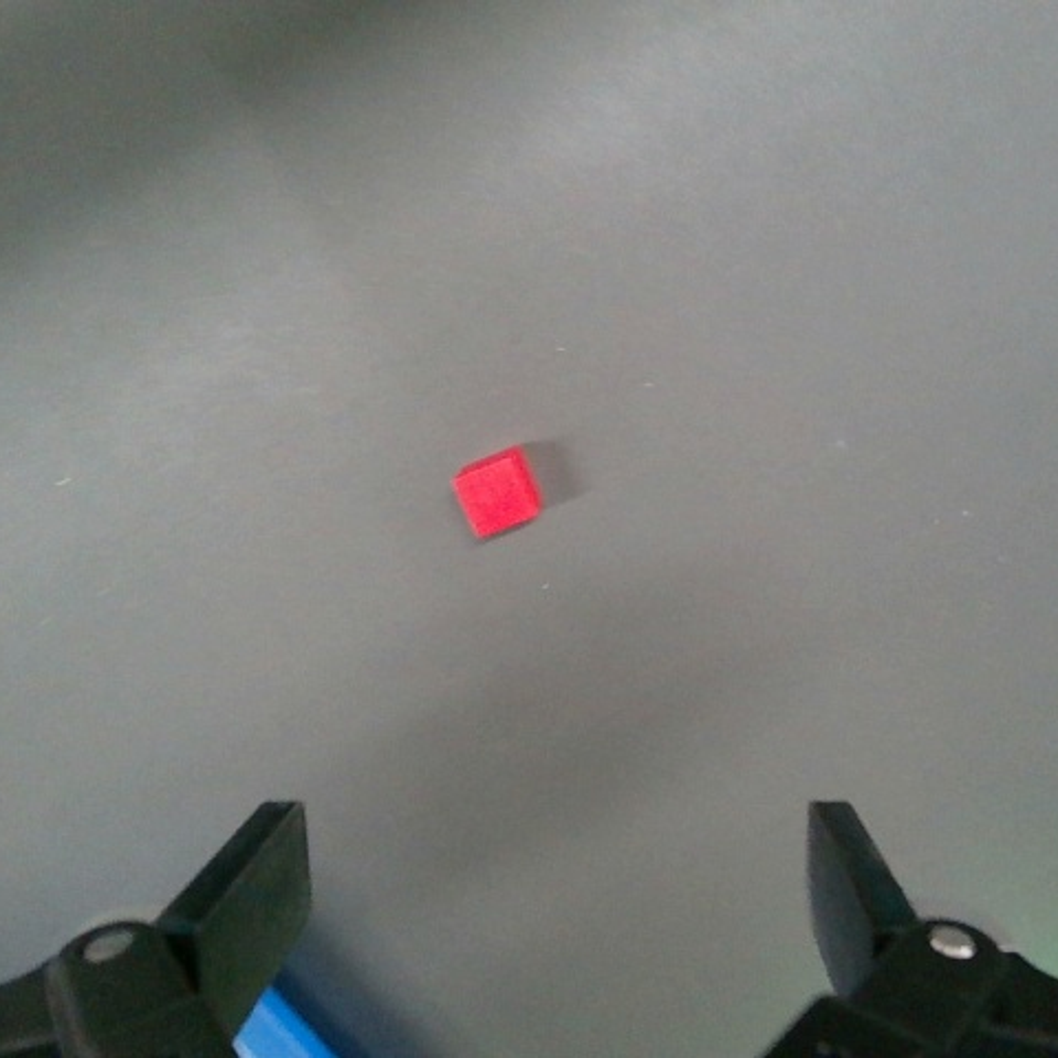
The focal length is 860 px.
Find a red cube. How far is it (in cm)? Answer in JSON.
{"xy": [494, 490], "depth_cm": 46.1}
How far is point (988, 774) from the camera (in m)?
0.54
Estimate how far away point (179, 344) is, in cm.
47.4
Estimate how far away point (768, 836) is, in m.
0.55
